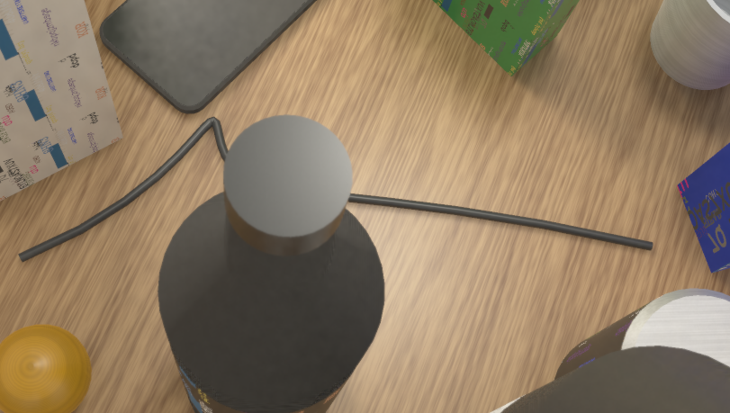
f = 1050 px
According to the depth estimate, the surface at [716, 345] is 445mm from the camera.
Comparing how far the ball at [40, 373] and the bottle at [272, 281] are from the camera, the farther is the ball.
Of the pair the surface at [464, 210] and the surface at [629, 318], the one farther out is the surface at [464, 210].
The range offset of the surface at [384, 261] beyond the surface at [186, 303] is 227mm.
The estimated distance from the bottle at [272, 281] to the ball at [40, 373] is 233mm.
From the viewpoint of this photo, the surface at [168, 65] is 564mm away.
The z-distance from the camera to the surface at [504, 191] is 574mm.
